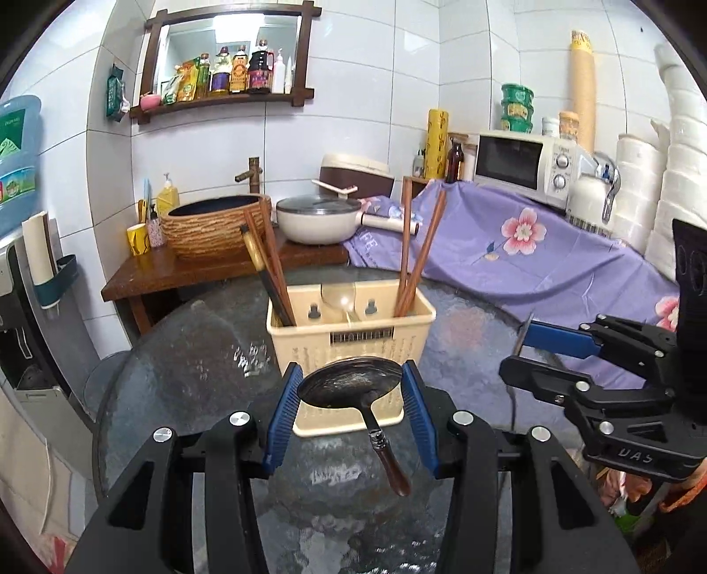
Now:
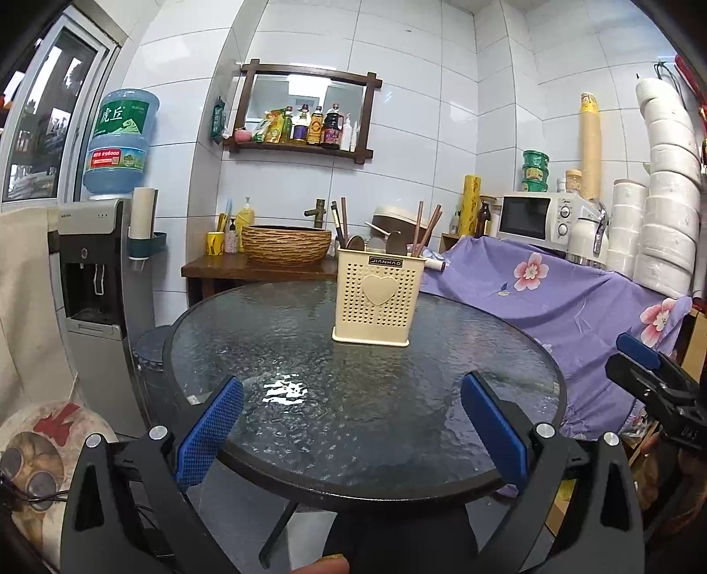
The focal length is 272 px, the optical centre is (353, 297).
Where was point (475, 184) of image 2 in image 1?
[442, 119]
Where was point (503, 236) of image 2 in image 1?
[481, 181]
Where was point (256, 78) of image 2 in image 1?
[165, 30]
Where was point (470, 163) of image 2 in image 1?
[433, 95]
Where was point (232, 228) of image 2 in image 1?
[154, 216]
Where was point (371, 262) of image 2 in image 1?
[335, 341]
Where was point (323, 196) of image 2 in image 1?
[257, 153]
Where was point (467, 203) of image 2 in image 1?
[433, 142]
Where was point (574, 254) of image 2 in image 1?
[577, 216]
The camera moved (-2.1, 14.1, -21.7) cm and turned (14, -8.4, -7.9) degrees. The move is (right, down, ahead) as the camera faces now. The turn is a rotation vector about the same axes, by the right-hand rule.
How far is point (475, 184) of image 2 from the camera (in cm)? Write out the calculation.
Same point in image 1: (442, 119)
Lens distortion: too large to triangulate
Estimated depth ~ 131.7 cm
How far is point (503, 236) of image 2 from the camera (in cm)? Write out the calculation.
Same point in image 1: (481, 181)
Lens distortion: too large to triangulate
Estimated depth ~ 116.9 cm
